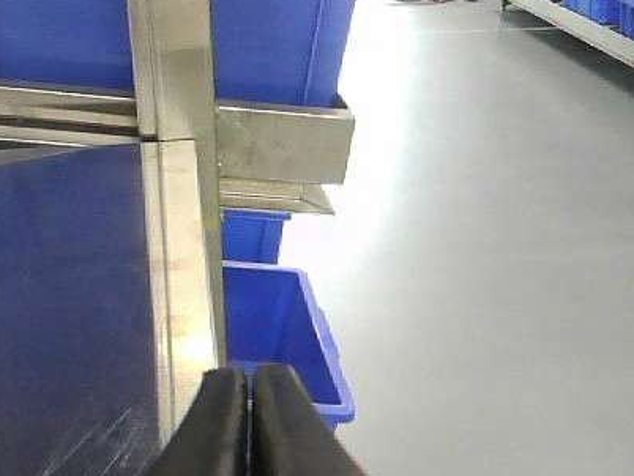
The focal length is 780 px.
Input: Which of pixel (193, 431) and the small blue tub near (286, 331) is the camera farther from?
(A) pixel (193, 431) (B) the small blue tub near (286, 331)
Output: B
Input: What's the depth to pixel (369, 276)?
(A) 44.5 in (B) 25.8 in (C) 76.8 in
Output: C
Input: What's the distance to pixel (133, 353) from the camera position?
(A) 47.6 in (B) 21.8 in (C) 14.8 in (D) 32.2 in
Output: C
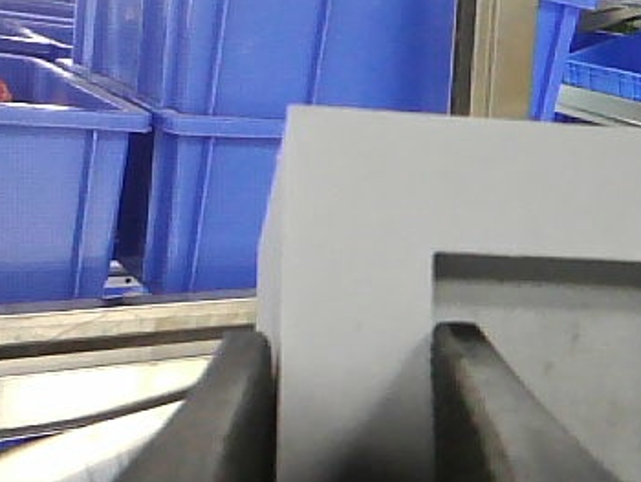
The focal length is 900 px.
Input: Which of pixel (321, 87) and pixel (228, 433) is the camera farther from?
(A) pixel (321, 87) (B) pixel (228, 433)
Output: A
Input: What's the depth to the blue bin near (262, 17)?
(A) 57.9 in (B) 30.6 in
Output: B
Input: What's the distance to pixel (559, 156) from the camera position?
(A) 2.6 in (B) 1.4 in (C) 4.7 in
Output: C
